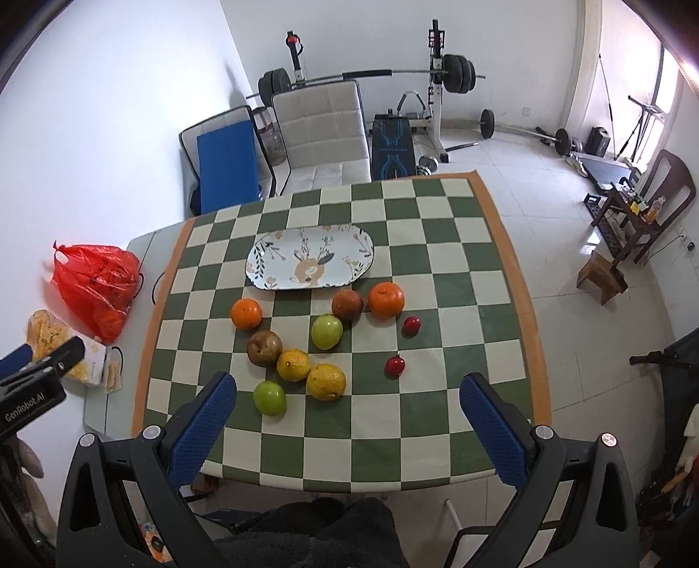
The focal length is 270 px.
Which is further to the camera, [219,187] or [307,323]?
[219,187]

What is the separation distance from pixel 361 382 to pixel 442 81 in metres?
2.046

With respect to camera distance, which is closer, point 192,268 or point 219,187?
point 192,268

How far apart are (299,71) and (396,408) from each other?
2043mm

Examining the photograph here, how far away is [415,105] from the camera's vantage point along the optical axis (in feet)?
5.892

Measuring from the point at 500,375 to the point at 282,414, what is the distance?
0.387 meters

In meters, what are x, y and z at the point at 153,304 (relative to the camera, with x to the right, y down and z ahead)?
(-0.527, 0.021, 0.597)

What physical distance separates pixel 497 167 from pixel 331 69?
5.033 feet

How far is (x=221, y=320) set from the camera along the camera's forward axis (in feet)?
1.763

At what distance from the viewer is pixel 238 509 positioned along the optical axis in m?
0.898

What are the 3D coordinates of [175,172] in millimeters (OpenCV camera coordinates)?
(-835, -602, 1011)

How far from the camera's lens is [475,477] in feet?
1.086

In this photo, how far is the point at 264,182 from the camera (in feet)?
4.069

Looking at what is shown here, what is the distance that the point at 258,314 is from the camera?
502mm

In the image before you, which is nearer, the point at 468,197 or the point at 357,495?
the point at 468,197

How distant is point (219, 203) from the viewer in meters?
1.089

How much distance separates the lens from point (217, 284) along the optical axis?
0.585 metres

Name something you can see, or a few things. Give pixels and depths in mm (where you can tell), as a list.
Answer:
- beige chair (323, 131): 1091 mm
- red plastic bag (94, 284)
- empty oval floral plate (310, 260): 565 mm
- green-and-cream checkered tablecloth (459, 280): 502 mm
